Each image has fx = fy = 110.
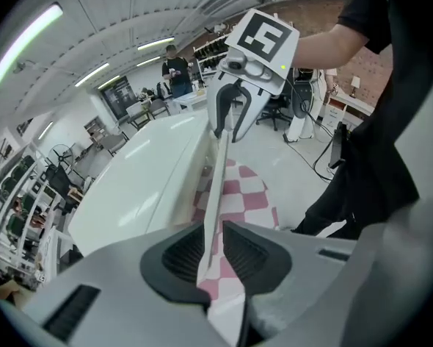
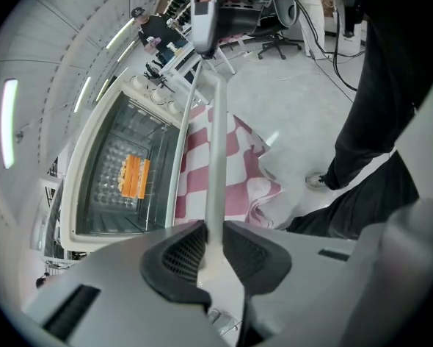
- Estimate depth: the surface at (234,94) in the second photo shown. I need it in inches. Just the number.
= 49.4
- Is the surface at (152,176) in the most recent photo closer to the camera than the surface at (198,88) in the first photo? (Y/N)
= Y
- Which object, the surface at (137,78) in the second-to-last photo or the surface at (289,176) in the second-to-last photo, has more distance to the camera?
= surface at (137,78) in the second-to-last photo
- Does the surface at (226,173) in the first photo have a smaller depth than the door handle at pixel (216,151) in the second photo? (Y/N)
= N
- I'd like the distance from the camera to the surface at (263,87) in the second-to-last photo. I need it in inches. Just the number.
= 5.2
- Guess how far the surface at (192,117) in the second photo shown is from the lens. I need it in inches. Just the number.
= 15.3
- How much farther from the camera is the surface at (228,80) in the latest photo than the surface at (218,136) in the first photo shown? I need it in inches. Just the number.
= 47.6
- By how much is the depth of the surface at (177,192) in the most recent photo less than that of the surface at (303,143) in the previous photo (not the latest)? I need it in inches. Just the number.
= 43.5
